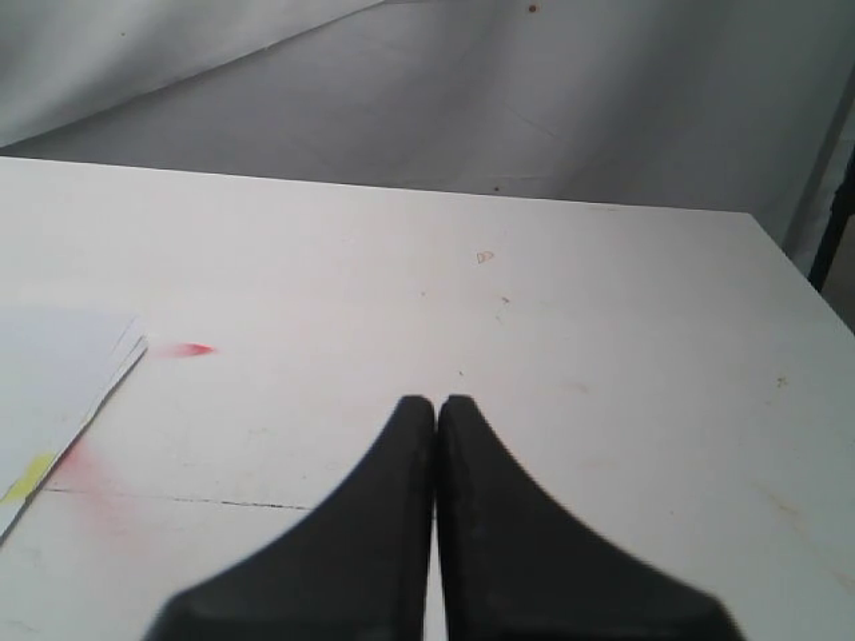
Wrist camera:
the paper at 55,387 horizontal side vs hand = left
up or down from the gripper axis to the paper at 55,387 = down
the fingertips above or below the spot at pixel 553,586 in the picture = above
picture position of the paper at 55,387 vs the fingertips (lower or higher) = higher
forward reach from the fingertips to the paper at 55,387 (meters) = 0.25
